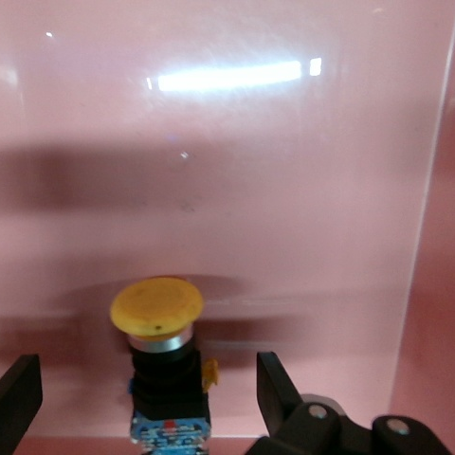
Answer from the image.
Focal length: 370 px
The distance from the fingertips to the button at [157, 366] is 1.0 cm.
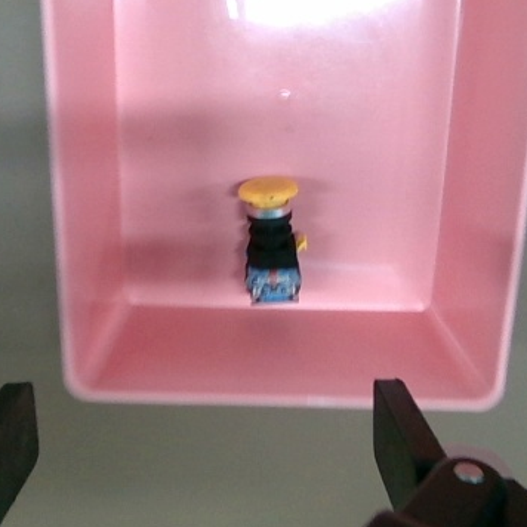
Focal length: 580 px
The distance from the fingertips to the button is 20.7 cm.
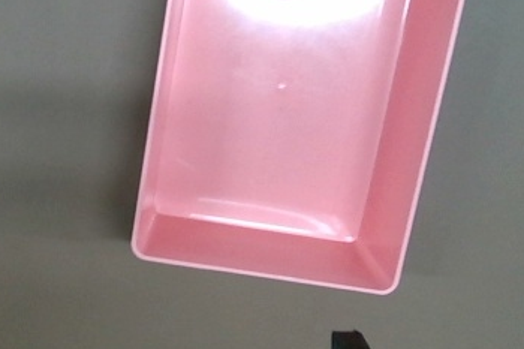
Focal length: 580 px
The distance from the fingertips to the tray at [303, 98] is 44.6 cm.
